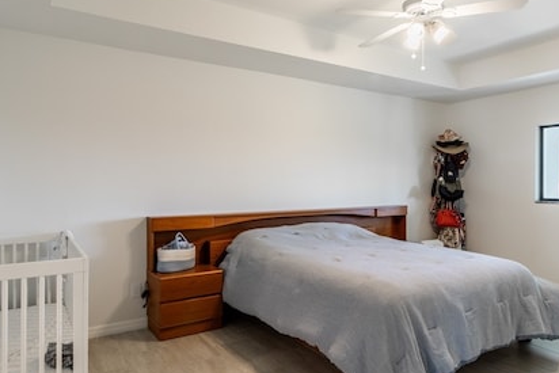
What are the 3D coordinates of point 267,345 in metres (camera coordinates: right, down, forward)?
(-0.08, 1.19, 3.05)

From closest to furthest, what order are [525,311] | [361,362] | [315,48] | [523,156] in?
[361,362], [525,311], [315,48], [523,156]

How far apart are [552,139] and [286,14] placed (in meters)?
3.46

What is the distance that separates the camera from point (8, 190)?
9.75 ft

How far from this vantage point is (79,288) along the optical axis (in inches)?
78.4

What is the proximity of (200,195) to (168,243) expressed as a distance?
526mm

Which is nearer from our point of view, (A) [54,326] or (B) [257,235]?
(A) [54,326]

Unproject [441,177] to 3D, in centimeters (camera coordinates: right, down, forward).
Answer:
(216, -13, 530)

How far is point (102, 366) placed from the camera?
2702 mm

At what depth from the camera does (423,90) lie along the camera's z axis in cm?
475

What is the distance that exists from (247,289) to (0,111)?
2.20 metres

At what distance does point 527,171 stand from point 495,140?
548 millimetres

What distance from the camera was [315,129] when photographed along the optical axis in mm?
4421

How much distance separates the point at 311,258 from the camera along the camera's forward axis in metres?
2.85

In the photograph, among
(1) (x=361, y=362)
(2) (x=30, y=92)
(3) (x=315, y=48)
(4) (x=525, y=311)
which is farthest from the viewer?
(3) (x=315, y=48)

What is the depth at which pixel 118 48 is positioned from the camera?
10.9ft

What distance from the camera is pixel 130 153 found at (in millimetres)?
3389

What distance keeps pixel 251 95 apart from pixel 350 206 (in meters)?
1.73

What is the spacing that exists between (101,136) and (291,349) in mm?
2223

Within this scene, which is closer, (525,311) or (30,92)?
(525,311)

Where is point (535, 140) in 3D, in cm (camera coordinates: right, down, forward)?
(297, -53, 457)

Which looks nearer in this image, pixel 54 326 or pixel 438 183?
pixel 54 326

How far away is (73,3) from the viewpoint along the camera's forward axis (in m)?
2.64
